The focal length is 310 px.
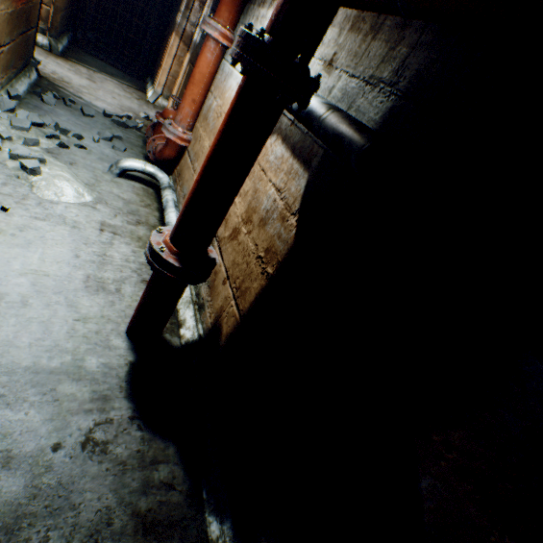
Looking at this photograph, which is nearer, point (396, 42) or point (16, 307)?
point (396, 42)

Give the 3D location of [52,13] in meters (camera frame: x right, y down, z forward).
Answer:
(-3.67, -4.31, 5.21)

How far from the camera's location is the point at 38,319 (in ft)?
6.02

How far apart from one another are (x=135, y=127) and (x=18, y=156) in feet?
7.78

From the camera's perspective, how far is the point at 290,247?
1.54 m

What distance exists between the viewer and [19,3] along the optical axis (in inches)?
120

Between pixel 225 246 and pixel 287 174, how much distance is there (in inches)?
28.3

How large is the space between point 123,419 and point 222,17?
336 cm

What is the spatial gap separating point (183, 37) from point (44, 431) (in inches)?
273

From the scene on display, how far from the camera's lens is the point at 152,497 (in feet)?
4.85

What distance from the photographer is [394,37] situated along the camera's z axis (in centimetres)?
123

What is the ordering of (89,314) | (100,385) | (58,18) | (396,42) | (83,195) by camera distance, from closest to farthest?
(396,42) → (100,385) → (89,314) → (83,195) → (58,18)

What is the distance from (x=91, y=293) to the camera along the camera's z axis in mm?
2153

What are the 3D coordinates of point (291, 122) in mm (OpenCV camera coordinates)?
(116, -868, 1772)

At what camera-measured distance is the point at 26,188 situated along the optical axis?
8.49 ft

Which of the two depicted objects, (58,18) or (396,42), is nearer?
(396,42)

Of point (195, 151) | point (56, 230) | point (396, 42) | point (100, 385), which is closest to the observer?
point (396, 42)

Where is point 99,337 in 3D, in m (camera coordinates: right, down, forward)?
(-1.06, 0.41, 1.94)

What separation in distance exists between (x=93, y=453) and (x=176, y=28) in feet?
23.7

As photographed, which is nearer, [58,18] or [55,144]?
[55,144]

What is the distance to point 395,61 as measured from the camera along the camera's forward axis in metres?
1.21

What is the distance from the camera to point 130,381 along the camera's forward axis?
184 centimetres

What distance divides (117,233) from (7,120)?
1.66 m
